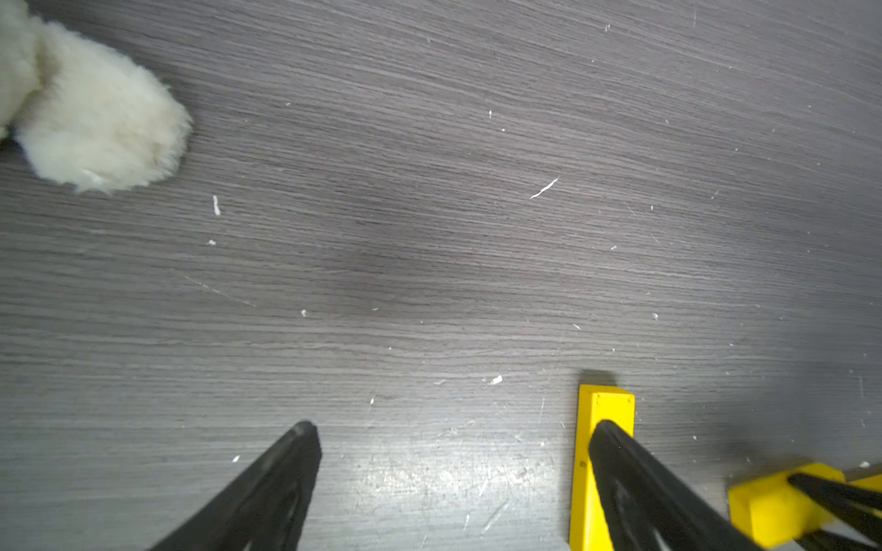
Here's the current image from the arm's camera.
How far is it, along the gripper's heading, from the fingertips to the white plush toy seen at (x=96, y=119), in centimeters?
8.0

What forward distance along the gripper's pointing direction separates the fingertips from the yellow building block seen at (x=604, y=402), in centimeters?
6.5

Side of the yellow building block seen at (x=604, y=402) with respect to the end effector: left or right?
right

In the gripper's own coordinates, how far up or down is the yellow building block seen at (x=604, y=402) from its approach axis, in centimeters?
down: 6.0

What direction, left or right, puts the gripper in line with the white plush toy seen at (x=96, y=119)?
left

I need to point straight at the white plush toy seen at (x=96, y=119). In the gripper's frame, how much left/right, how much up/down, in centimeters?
left: 14.8, then up: 8.1

